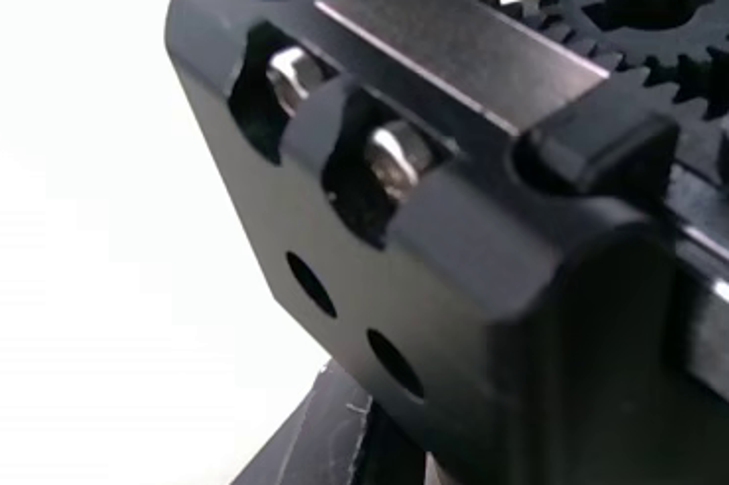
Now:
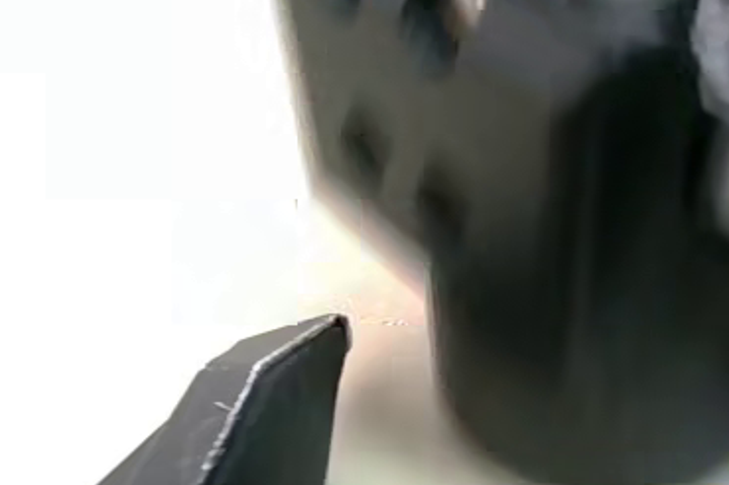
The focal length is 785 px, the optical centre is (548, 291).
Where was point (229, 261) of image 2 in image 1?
[177, 342]
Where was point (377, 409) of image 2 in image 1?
out of view
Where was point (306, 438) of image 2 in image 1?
on the gripper
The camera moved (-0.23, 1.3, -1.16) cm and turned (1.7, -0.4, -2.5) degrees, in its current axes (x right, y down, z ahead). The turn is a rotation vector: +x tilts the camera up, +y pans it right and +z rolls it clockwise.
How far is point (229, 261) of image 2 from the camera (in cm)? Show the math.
In image 1: (177, 342)
Lens distortion: small
With the camera's turn undone = (177, 342) rotated by (-1.7, 0.4, 2.5) degrees = (181, 349)
Shift in y = 349 - 261 = 88 px
Pixels from centre = 349 - 291 = 58 px
Depth = (focal length * move down - pixels from centre * move ahead) / shift = (785 * 1.3 - 58 * (-1.16)) / 88 = (1020.5 - (-67.28)) / 88 = 1087.78 / 88 = 12.4 cm
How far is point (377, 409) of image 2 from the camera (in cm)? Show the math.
In image 1: out of view, so can't triangulate
Estimated depth: about 10.6 cm
